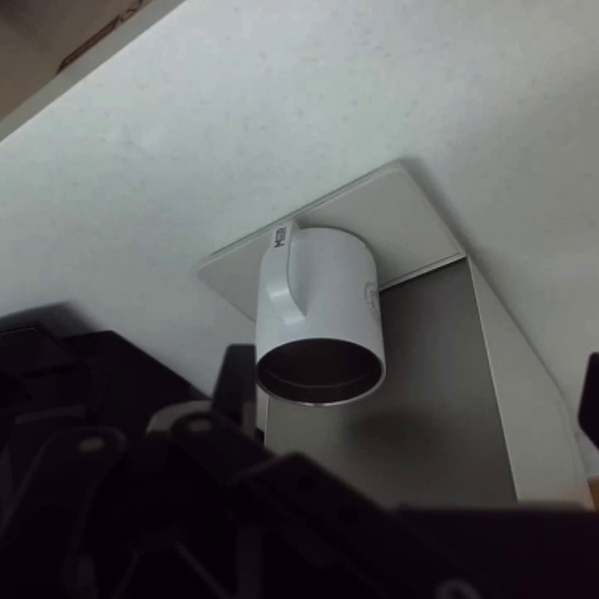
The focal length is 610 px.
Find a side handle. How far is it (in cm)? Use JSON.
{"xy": [275, 284], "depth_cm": 35.6}
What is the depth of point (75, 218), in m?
0.45
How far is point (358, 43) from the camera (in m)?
0.34
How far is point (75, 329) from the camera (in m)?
0.56
